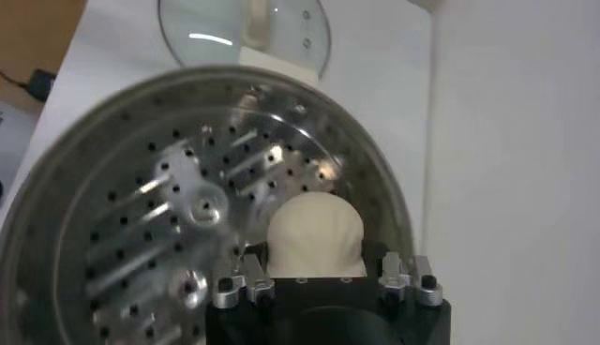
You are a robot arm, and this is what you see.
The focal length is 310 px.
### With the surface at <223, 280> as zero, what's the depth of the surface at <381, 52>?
The surface at <381, 52> is farther by 17.3 in.

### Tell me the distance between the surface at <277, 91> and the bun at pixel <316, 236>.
5.3 in

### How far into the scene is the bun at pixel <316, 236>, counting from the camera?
I'd estimate 8.5 in.

